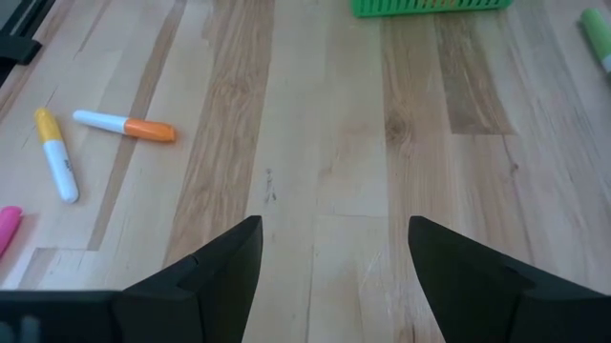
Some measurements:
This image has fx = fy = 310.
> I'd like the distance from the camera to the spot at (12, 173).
Around 22.0 centimetres.
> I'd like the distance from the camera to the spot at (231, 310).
Around 7.6 centimetres.
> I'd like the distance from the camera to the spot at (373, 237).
Around 17.9 centimetres.
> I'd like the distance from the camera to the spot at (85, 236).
Around 19.5 centimetres.
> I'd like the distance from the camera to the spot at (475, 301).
Around 7.0 centimetres.
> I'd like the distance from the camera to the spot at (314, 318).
Around 16.3 centimetres.
